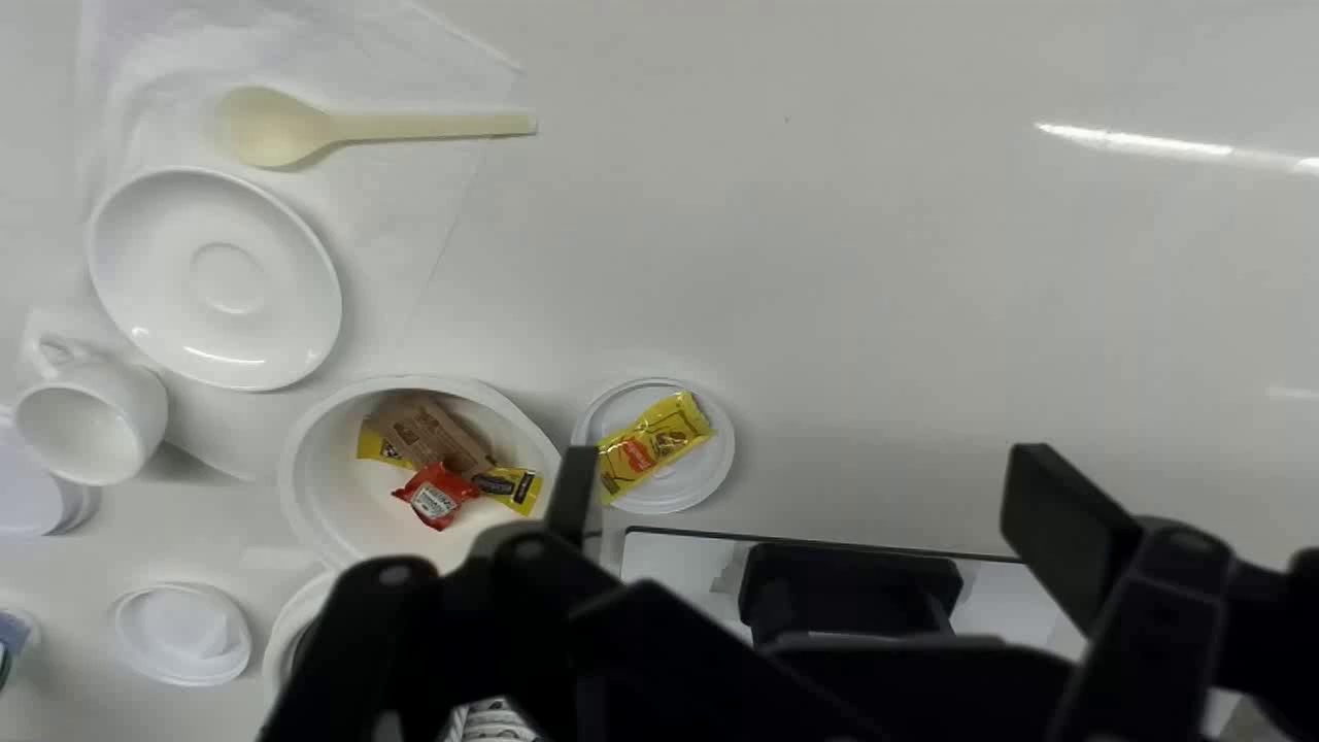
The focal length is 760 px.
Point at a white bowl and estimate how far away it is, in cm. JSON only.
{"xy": [354, 524], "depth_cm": 43.2}
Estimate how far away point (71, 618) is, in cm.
51.9
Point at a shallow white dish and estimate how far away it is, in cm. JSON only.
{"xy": [208, 261], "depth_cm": 38.6}
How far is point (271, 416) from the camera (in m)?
0.435
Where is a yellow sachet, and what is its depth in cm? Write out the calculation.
Pixel: (671, 429)
Endpoints: (632, 424), (660, 466)
Size in the image = sqrt((660 - 632)^2 + (466 - 424)^2) = 50 px
Physical size: about 3.0 cm
Distance from the camera = focal length * physical size / size in the image = 760 * 3.0 / 50 = 45.6 cm
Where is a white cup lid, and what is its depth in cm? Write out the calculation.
Pixel: (176, 621)
Endpoints: (113, 634), (249, 634)
Size in the image = 249 - 113 = 136 px
Physical size: about 9.0 cm
Distance from the camera = focal length * physical size / size in the image = 760 * 9.0 / 136 = 50.3 cm
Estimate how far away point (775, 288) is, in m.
0.419
